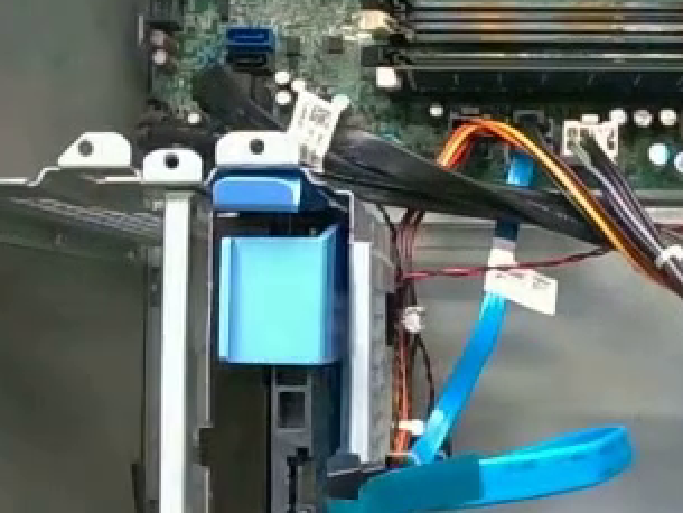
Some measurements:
Determine whether point (x=332, y=399) is located at a distance greater than 100 millimetres from the camera.
Yes
Report the depth value at point (x=366, y=115). I need it in millimeters. Number only.
331
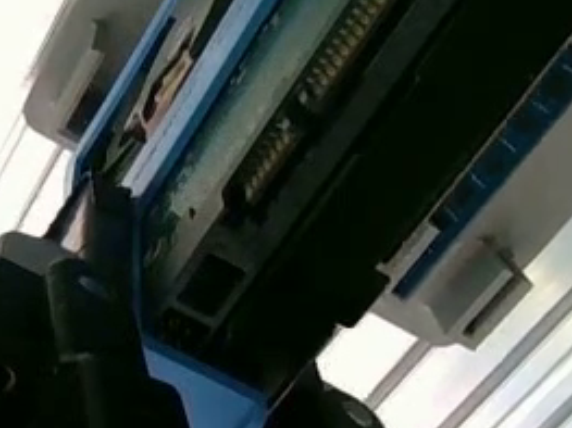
Determine whether point (x=48, y=313) is located at a distance greater than 200 millimetres from the camera.
No
Report the depth value at point (x=120, y=353). I need it in millimeters. Number only.
100
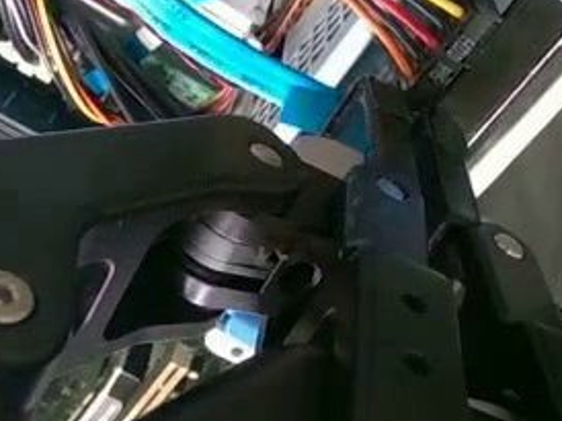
Determine whether point (x=480, y=11) is located at a distance greater than 90 millimetres from the camera.
Yes
Report the depth value at point (x=124, y=274). I need it in millimeters. Number only.
98
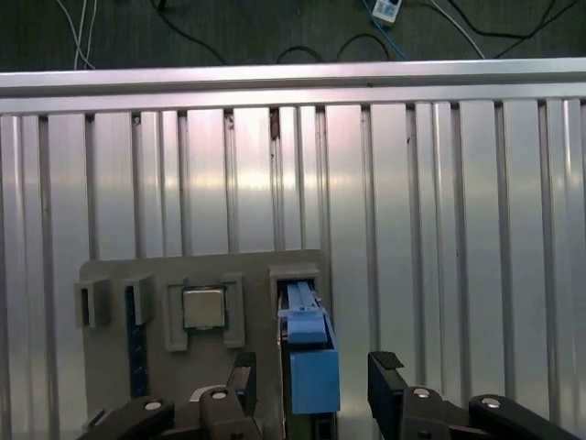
Determine whether point (x=580, y=203) is located at a distance greater than 420 millimetres from the camera.
No
Report the depth value at point (x=265, y=334). I need it in millimeters. Number only.
305
